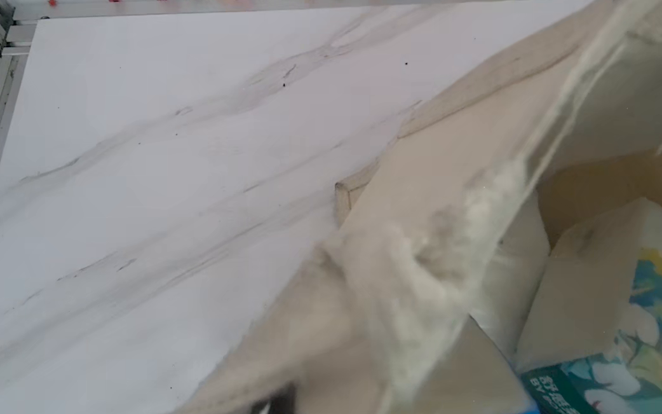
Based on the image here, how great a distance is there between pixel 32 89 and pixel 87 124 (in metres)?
0.073

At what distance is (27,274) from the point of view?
0.333 m

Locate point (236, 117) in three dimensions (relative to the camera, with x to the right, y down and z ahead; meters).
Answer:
(-0.092, -0.082, 0.401)

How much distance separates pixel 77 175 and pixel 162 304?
138mm

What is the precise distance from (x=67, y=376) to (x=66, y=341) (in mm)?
23

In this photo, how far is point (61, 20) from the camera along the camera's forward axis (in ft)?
1.399

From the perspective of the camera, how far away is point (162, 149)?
38.2 centimetres

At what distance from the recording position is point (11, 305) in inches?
12.76

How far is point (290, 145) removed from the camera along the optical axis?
39.5 centimetres

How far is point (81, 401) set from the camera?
12.12 inches

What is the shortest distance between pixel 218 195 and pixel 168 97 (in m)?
0.113

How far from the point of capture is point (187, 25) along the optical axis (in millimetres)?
438

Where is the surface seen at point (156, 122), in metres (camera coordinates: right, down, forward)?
(-0.167, -0.077, 0.392)

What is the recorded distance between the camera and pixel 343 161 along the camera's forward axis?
39.3cm

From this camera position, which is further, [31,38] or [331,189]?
[31,38]

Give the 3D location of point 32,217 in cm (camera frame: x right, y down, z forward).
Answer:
(-25.4, 0.7, 35.0)

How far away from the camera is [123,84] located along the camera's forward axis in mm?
404

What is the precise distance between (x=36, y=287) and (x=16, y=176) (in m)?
0.101

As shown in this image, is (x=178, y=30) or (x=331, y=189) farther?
(x=178, y=30)

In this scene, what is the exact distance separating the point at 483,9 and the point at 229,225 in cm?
36.4
